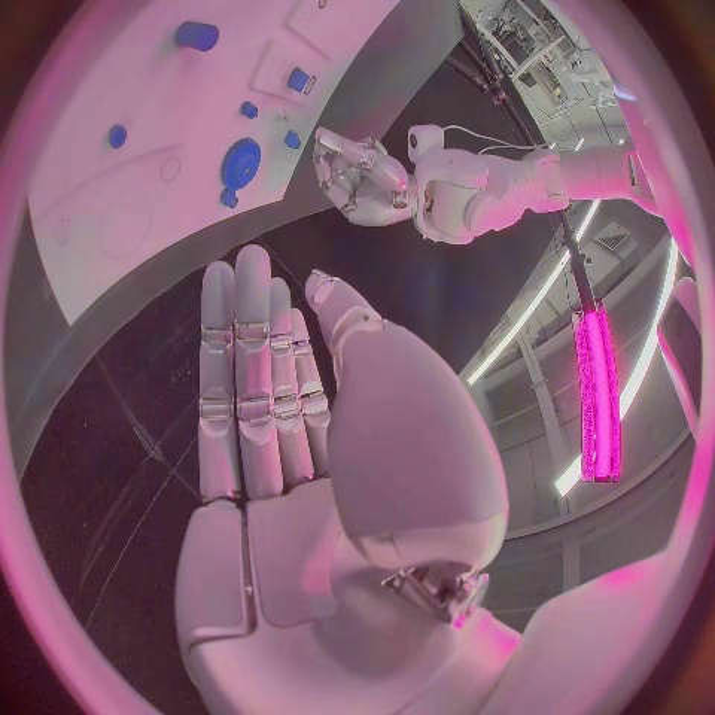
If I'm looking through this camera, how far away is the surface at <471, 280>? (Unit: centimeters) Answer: approx. 93.1 centimeters
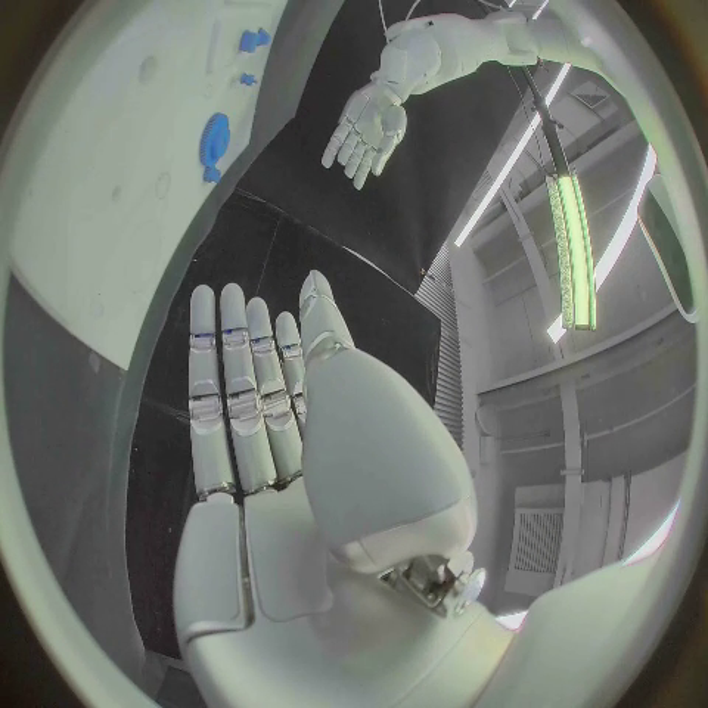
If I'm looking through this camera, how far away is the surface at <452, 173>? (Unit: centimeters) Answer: approx. 83.4 centimeters
